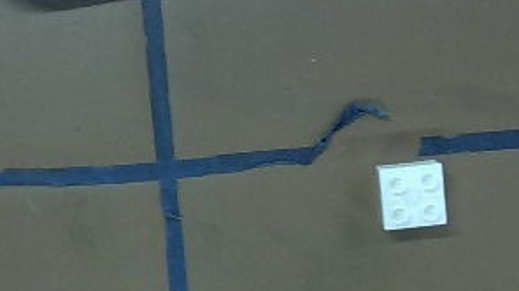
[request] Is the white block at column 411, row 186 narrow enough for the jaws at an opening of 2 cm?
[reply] no
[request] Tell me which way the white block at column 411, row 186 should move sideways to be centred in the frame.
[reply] left
